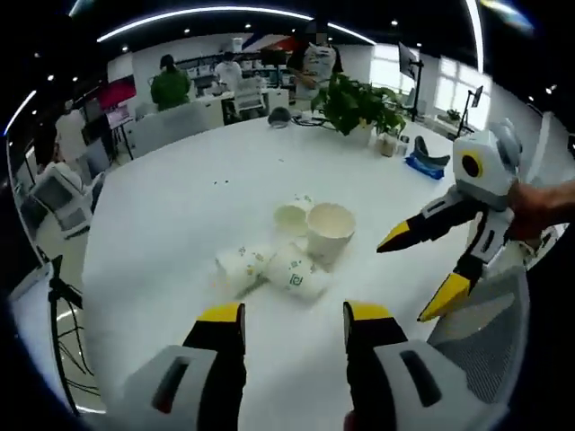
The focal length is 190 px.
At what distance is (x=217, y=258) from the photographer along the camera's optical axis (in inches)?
9.93

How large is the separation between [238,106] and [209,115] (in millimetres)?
476

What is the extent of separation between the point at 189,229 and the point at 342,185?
1.367ft

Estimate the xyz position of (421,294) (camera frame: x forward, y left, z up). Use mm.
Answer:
(275, -245, -148)

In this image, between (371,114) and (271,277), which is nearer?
(271,277)

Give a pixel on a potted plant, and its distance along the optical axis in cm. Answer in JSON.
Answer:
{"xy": [359, 103], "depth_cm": 60.4}

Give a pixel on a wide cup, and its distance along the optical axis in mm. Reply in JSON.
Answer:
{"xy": [330, 230], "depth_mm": 264}

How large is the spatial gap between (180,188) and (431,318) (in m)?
0.63

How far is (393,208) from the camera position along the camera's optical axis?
17.87 inches

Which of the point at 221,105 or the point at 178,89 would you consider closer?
the point at 178,89

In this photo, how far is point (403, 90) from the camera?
144.18 inches

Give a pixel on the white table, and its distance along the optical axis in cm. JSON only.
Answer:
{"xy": [180, 206], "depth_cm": 44.0}

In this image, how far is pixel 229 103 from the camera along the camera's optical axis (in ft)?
8.45

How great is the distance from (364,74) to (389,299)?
20.081 feet

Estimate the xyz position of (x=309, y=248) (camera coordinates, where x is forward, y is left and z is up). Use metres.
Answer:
(0.295, -0.027, -0.051)

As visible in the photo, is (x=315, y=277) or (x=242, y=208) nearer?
(x=315, y=277)

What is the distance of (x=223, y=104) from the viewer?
2.46 m

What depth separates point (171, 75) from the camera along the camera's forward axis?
51.72 inches

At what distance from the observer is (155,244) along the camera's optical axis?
1.130 feet

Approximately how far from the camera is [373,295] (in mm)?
284

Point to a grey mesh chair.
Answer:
(490, 332)
